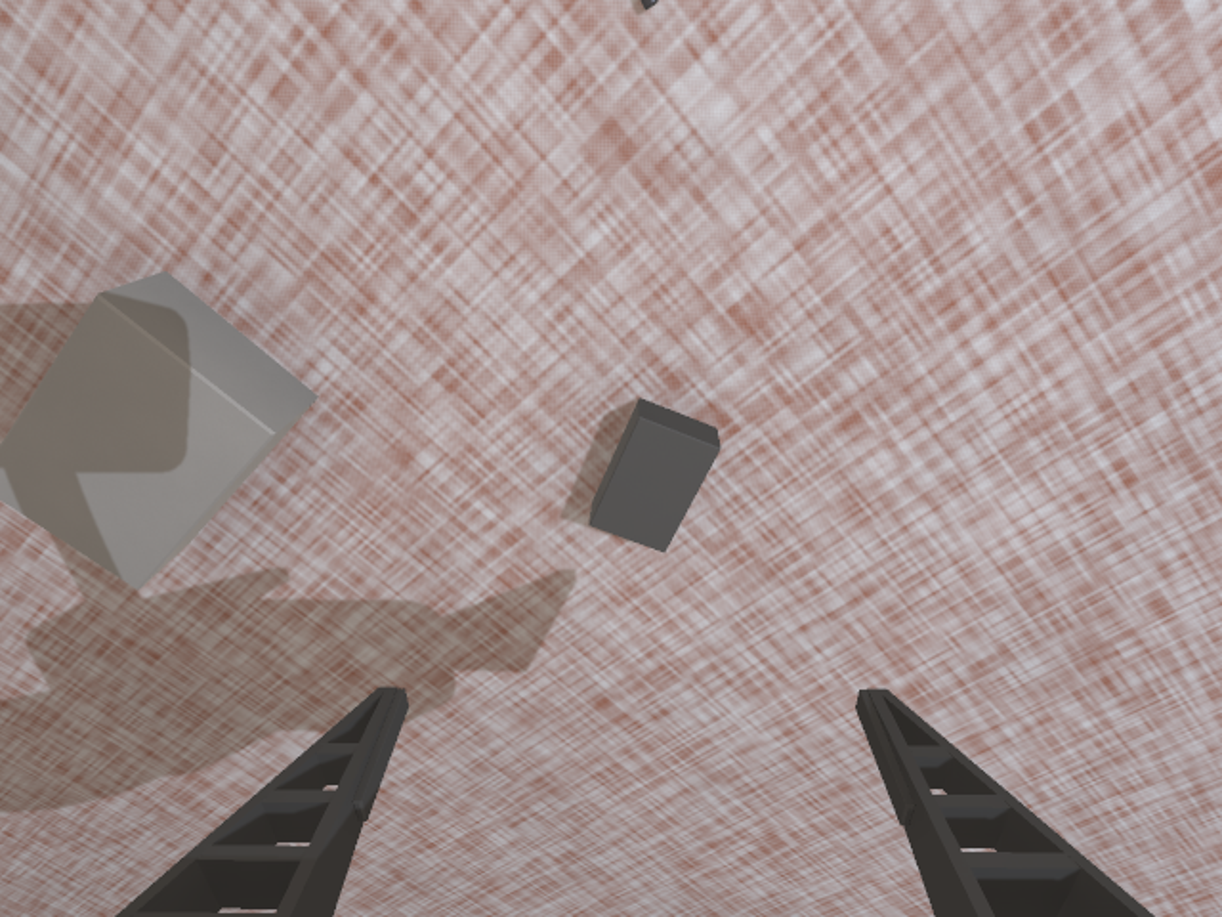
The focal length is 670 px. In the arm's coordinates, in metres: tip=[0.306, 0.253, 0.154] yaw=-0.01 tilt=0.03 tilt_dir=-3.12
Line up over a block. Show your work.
Block: pixel (653, 476)
Where the gripper would land: (637, 491)
Gap right in the picture: about 0.005 m
Gap up in the picture: about 0.006 m
Picture right, in the arm's axes = (cos(yaw), sin(yaw)) = (cos(-0.01), sin(-0.01)) = (1.000, -0.010)
Picture up, in the arm's axes = (-sin(yaw), cos(yaw)) = (0.010, 1.000)
Move = gap right * picture right + gap up * picture up = 0.005 * (1.000, -0.010) + 0.006 * (0.010, 1.000) = (0.005, 0.006) m
New position = tip + move = (0.306, 0.253) + (0.005, 0.006) = (0.311, 0.259) m
Distance to move = sqrt(0.005^2 + 0.006^2) = 0.008 m
Lined up to begin with (within 0.02 m)? 0.008 < 0.02, so yes
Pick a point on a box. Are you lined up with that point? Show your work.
Box: pixel (146, 426)
Where the gripper would land: (637, 491)
Gap right in the picture: about -0.143 m
Gap up in the picture: about 0.029 m
Picture right, in the arm's axes = (cos(yaw), sin(yaw)) = (cos(-0.01), sin(-0.01)) = (1.000, -0.010)
Picture up, in the arm's axes = (-sin(yaw), cos(yaw)) = (0.010, 1.000)
Move = gap right * picture right + gap up * picture up = -0.143 * (1.000, -0.010) + 0.029 * (0.010, 1.000) = (-0.143, 0.030) m
New position = tip + move = (0.306, 0.253) + (-0.143, 0.030) = (0.163, 0.283) m
Distance to move = sqrt((-0.143)^2 + 0.030^2) = 0.146 m
Lined up (within 0.02 m)? 0.146 >= 0.02, so no
